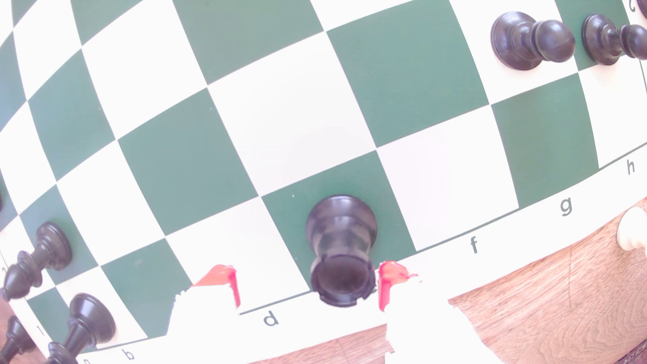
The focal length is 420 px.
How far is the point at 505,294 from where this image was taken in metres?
0.138

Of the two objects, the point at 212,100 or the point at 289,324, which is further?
the point at 289,324

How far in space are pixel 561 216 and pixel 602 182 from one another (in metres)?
0.022

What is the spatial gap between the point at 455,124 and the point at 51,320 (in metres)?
0.196

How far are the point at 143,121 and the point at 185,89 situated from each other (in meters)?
0.018

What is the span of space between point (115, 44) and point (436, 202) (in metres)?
0.114

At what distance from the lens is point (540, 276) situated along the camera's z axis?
0.136 m

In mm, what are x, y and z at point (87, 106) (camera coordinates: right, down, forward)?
(-85, -28, 112)

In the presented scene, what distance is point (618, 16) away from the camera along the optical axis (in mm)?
103

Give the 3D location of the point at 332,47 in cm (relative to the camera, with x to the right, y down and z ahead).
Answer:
(-0.2, -3.9, 10.9)

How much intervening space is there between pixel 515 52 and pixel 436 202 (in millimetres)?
52

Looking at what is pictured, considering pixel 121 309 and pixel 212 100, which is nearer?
pixel 212 100

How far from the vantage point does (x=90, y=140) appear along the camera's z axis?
0.116 m

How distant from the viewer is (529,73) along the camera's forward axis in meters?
0.111

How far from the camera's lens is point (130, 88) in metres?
0.111

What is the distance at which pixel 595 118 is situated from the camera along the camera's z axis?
115 millimetres

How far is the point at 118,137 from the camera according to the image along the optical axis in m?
0.116

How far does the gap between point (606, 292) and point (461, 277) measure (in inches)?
3.11

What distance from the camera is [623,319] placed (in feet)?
0.487

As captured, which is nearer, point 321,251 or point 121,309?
point 321,251

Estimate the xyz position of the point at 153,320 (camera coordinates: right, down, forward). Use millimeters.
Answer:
(-72, 50, 139)
